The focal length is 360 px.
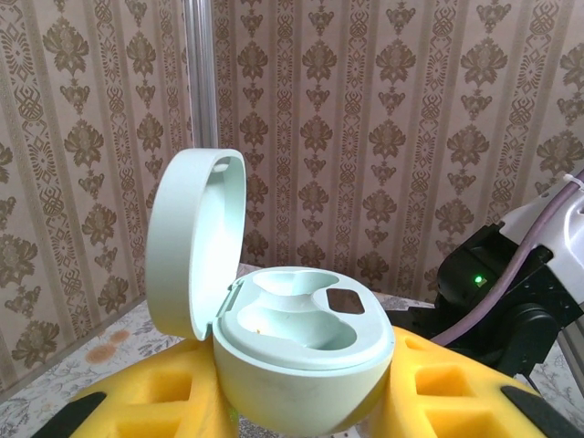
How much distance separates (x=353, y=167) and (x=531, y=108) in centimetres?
31.2

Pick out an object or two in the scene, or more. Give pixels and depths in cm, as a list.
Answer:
- charging case (301, 360): 6.4 cm

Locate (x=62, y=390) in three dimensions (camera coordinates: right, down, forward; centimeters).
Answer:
(-31.1, 22.8, 47.0)

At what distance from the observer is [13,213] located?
0.466 metres

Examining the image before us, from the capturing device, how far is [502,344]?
23.1cm

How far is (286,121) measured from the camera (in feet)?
2.403

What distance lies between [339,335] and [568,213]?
0.760 ft

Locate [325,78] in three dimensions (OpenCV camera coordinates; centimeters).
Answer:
(5.8, -27.0, 67.6)

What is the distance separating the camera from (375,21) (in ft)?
2.017

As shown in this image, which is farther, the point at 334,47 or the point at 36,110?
the point at 334,47

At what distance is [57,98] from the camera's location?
0.498 m

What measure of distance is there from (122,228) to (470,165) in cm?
63.7

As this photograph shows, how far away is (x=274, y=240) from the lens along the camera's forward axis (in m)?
0.840

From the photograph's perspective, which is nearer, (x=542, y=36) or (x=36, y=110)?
(x=36, y=110)

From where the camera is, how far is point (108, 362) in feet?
1.697

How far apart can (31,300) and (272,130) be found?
0.512 metres

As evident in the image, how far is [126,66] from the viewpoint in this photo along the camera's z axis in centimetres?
59.8

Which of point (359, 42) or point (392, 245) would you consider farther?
point (392, 245)
